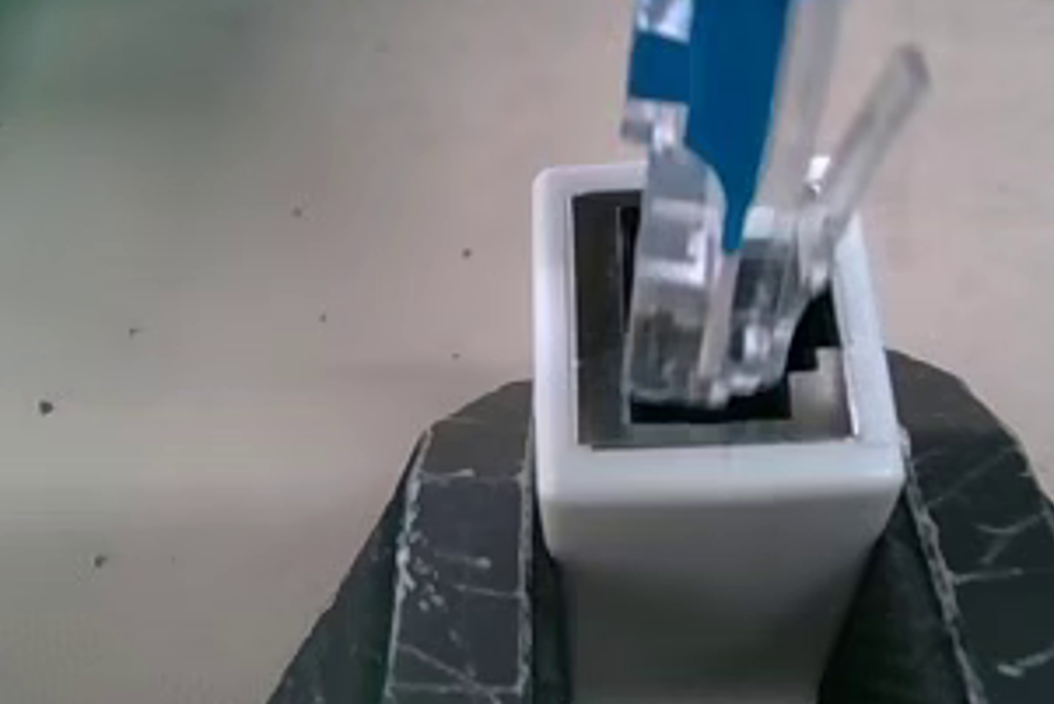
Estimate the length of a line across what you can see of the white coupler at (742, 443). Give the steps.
Physical size ≈ 1.9 cm
Opposite edges: (537, 443), (905, 443)
Apparent size = 905 − 537 = 368 px
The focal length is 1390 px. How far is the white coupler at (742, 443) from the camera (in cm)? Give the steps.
Depth = focal length × physical size ÷ apparent size = 1390 × 1.9 ÷ 368 = 7.2 cm
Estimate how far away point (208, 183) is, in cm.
11.2
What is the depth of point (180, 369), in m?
0.103
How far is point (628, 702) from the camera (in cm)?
8.5
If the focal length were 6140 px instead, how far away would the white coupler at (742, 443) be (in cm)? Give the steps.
Depth = focal length × physical size ÷ apparent size = 6140 × 1.9 ÷ 368 = 31.7 cm
